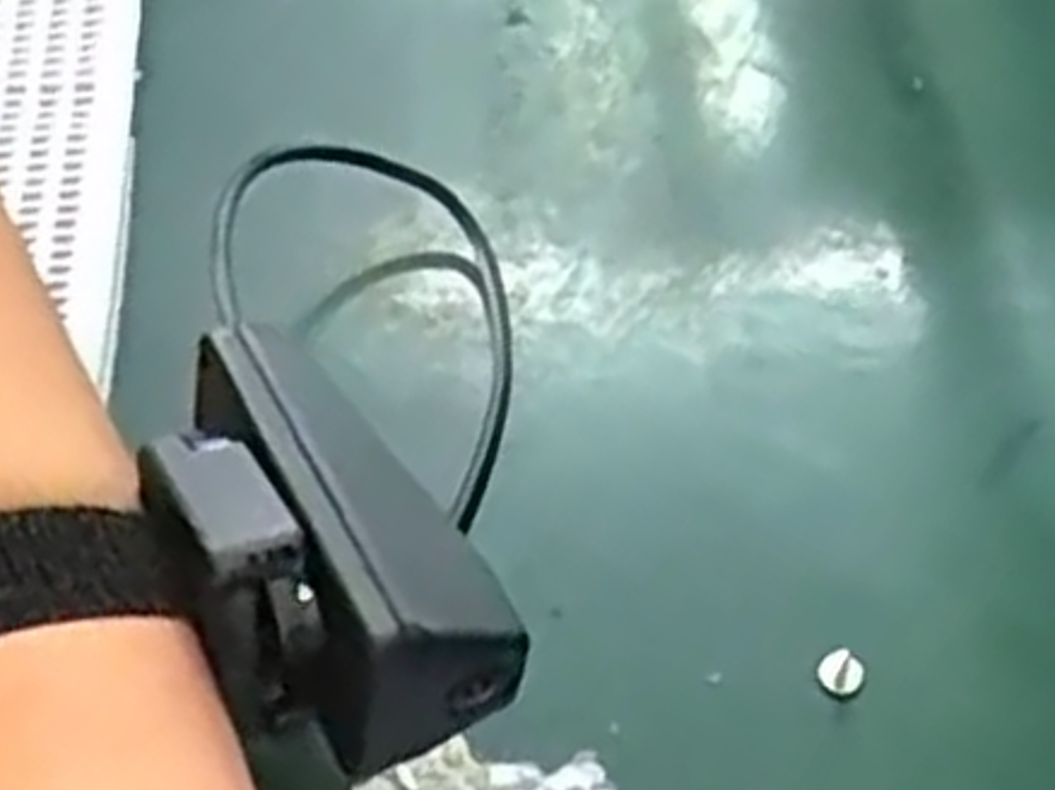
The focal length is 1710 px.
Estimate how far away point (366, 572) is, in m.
0.25
